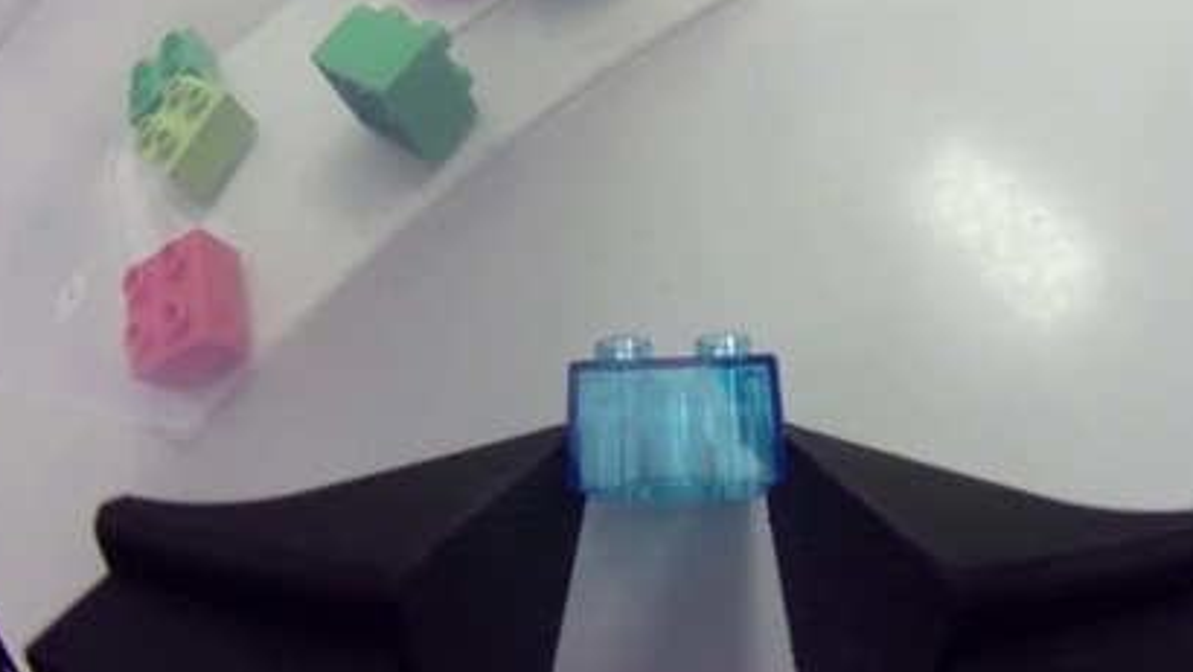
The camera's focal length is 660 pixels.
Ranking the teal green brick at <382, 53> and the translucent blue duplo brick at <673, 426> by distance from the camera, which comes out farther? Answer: teal green brick
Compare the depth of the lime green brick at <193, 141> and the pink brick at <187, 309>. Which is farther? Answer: lime green brick
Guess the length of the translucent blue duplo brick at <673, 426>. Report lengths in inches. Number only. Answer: 1.3
